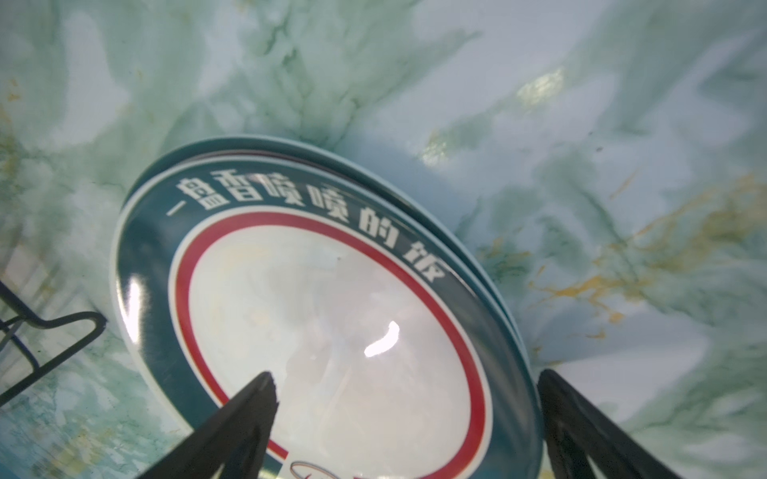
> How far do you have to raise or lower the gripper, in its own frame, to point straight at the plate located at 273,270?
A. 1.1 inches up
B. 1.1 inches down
A. 1.1 inches up
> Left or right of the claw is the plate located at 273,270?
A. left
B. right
A. left
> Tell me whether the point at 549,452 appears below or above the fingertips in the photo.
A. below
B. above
A. below
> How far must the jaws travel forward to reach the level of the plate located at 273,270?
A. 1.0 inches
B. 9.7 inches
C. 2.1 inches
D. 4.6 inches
A. 1.0 inches
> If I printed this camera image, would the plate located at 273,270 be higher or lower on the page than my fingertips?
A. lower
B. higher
B. higher
